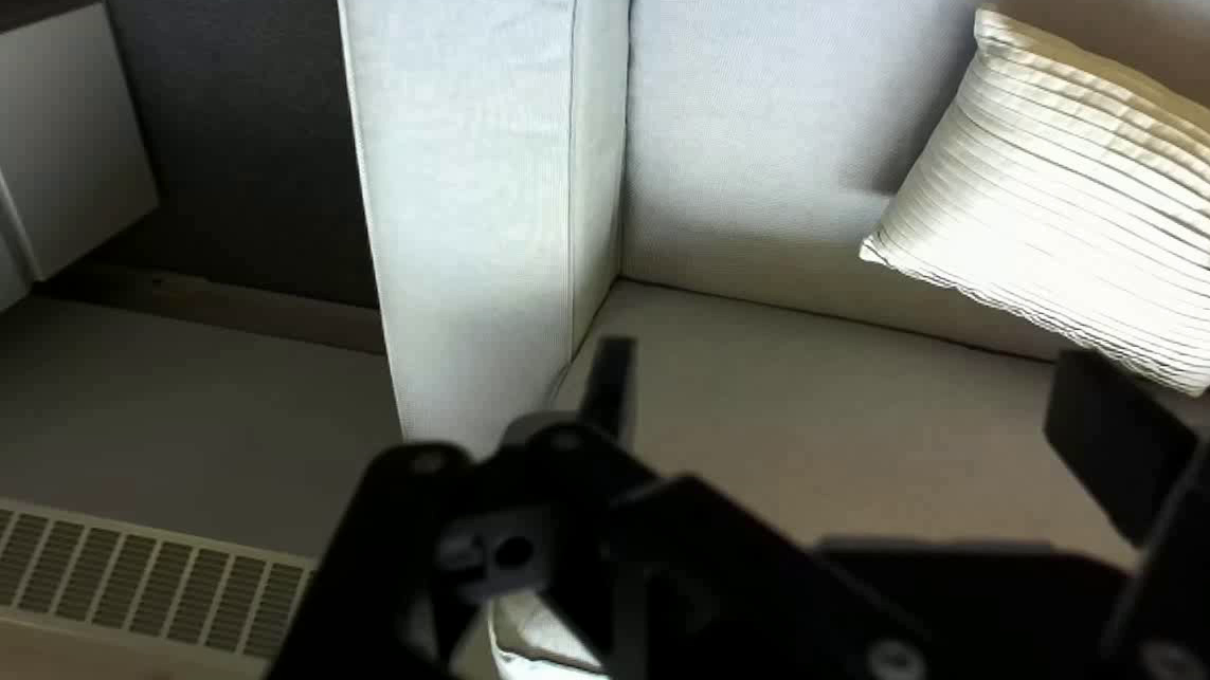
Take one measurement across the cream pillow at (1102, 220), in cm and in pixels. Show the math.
Real size ≈ 24.4 cm
Opposite edges: (1056, 332), (1159, 84)
Apparent size = √((1159 - 1056)² + (332 - 84)²) = 269 px
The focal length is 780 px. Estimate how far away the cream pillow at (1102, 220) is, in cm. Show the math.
Depth = focal length × real size / apparent size = 780 × 24.4 / 269 = 70.8 cm
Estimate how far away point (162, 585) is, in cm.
110.2
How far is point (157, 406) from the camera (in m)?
1.33
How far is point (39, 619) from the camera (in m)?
1.05
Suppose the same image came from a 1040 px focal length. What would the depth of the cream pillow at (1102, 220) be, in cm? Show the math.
Depth = focal length × real size / apparent size = 1040 × 24.4 / 269 = 94.3 cm
